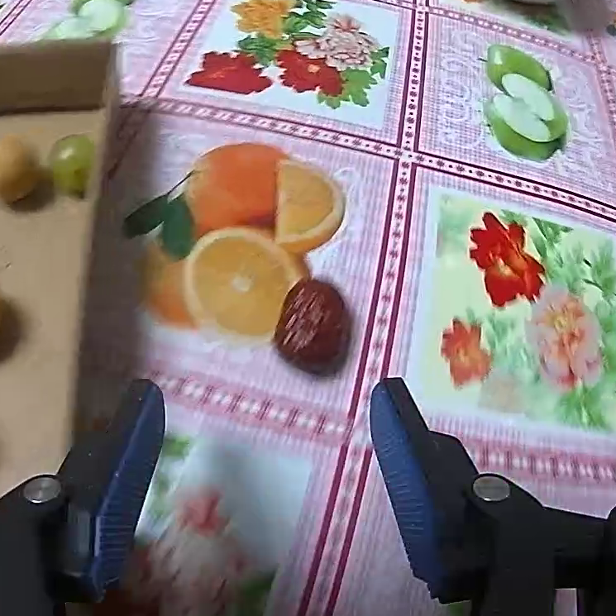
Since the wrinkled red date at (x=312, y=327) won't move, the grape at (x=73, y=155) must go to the right in the image to meet it.
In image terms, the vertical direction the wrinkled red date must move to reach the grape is up.
